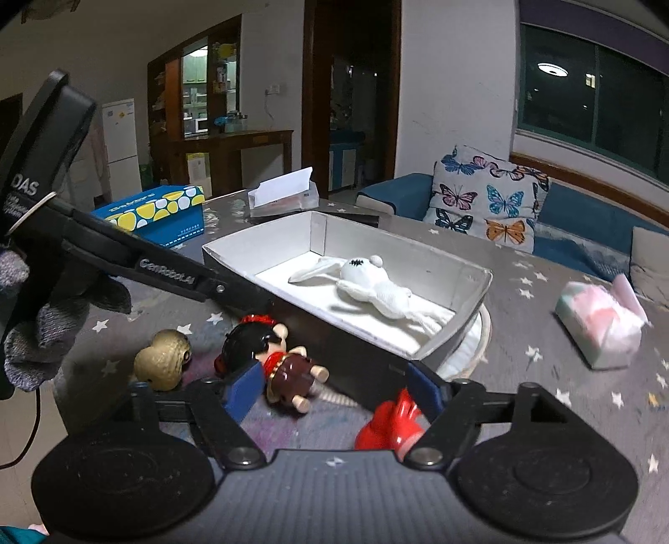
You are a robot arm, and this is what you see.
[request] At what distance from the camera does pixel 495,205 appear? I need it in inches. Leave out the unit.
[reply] 54.8
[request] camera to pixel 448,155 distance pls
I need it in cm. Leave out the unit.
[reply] 170.3
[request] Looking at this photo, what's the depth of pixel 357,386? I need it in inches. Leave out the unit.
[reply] 9.5
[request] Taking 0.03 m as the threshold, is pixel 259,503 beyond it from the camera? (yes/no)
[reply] yes
